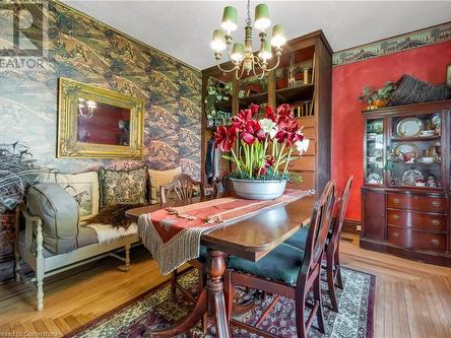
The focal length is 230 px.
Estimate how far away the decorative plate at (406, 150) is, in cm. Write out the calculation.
Opposite edges: (394, 149), (418, 150)
Real size ≈ 29.6 cm
Size in the image = √((418 - 394)² + (150 - 149)²) = 24 px
Depth = focal length · real size / size in the image = 230 · 29.6 / 24 = 283.7 cm
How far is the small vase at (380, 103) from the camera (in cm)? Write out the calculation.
Opposite edges: (371, 102), (387, 102)
Real size ≈ 19.9 cm
Size in the image = 387 - 371 = 16 px
Depth = focal length · real size / size in the image = 230 · 19.9 / 16 = 286.1 cm
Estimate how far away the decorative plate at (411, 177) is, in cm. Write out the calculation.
Opposite edges: (401, 177), (424, 177)
Real size ≈ 26.9 cm
Size in the image = 424 - 401 = 23 px
Depth = focal length · real size / size in the image = 230 · 26.9 / 23 = 269.0 cm
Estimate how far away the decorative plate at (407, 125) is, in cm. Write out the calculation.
Opposite edges: (396, 127), (423, 127)
Real size ≈ 32.0 cm
Size in the image = 423 - 396 = 27 px
Depth = focal length · real size / size in the image = 230 · 32.0 / 27 = 272.6 cm
